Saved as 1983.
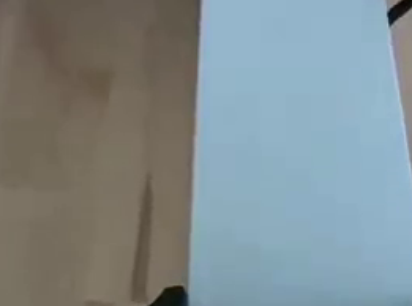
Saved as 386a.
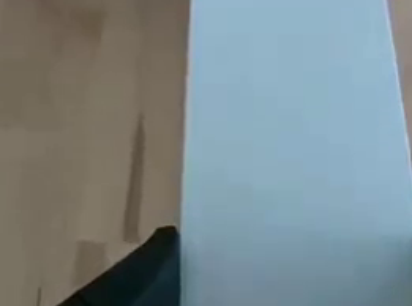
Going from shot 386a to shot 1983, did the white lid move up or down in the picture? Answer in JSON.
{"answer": "down"}
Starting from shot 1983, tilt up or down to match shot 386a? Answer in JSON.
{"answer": "down"}
